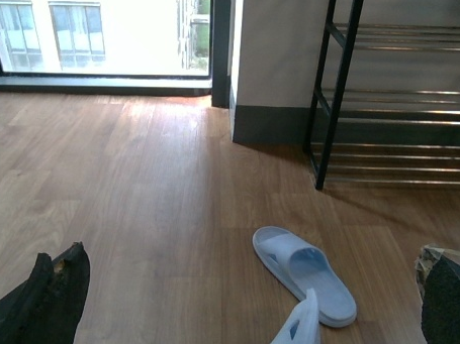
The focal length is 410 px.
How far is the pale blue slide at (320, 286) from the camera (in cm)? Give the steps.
Physical size ≈ 24.1 cm
Edge pixels: (263, 227), (353, 319)
Size in the image = √((353 − 263)² + (319 − 227)²) = 129 px
Depth = focal length × physical size ÷ size in the image = 410 × 24.1 ÷ 129 = 76.6 cm
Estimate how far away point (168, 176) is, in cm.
100.8
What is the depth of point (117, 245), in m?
0.796
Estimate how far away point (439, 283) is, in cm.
8.8
